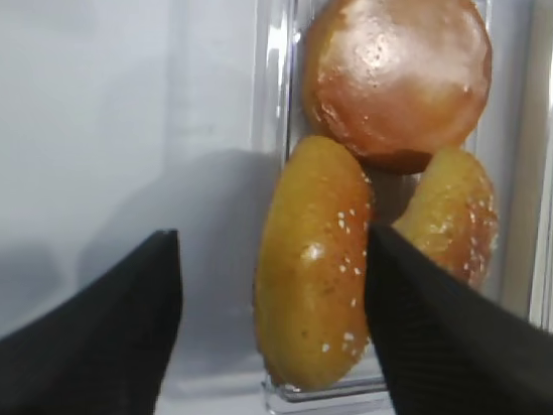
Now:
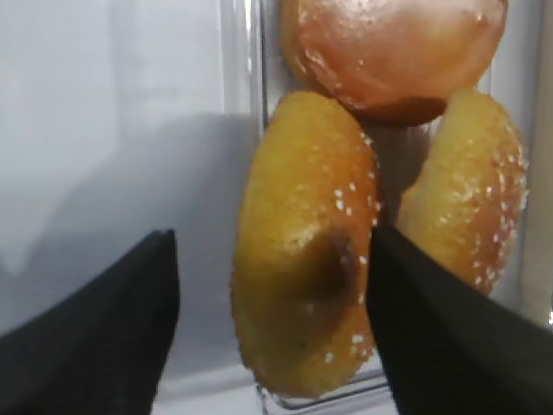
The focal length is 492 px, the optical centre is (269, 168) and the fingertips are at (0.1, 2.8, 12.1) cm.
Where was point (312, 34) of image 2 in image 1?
[328, 92]
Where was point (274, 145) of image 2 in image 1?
[293, 173]
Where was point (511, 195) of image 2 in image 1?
[480, 234]
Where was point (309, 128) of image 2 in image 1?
[321, 163]
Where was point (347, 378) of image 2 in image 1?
[338, 376]
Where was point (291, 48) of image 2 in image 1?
[310, 101]
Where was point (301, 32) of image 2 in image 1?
[319, 89]
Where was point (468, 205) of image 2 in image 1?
[443, 236]
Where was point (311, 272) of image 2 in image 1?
[317, 273]
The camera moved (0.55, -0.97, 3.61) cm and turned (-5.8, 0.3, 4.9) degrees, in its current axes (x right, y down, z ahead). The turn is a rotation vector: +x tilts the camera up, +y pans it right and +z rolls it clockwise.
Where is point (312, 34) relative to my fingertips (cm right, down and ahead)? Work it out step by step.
Same point in image 1: (328, 92)
Lens distortion: small
Corrected for the turn = (328, 92) rotated by (5.8, -0.3, -4.9) degrees = (318, 35)
Disparity in x = 318 − 312 = 6 px, too small to triangulate
Estimated depth ≈ 17.1 cm
Right of the camera = (x − centre x) × depth ÷ focal length = (312 − 269) × 17.1 ÷ 492 = 1.5 cm
Down from the camera = (y − centre y) × depth ÷ focal length = (34 − 168) × 17.1 ÷ 492 = -4.7 cm
From the fingertips = (right, down, depth) − fingertips = (1.5, -4.7, 17.1) − (0.1, 2.8, 12.1) = (1.4, -7.5, 5.0) cm
Between the fingers? no
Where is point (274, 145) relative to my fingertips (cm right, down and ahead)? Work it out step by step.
Same point in image 1: (293, 173)
Lens distortion: small
Corrected for the turn = (293, 173) rotated by (5.8, -0.3, -4.9) degrees = (289, 121)
Disparity in y = 121 − 145 = -24 px
Pixels from centre = 121 − 168 = -47 px
Depth = (focal length × move down − pixels from centre × move ahead) ÷ disparity = (492 × (-0.97) − (-47) × 3.61) ÷ (-24) = (-477.24 − (-169.67)) ÷ (-24) = -307.57 ÷ (-24) = 12.8 cm
Right of the camera = (x − centre x) × depth ÷ focal length = (274 − 269) × 12.8 ÷ 492 = 0.1 cm
Down from the camera = (y − centre y) × depth ÷ focal length = (145 − 168) × 12.8 ÷ 492 = -0.6 cm
From the fingertips = (right, down, depth) − fingertips = (0.1, -0.6, 12.8) − (0.1, 2.8, 12.1) = (0.0, -3.4, 0.7) cm
Between the fingers? no
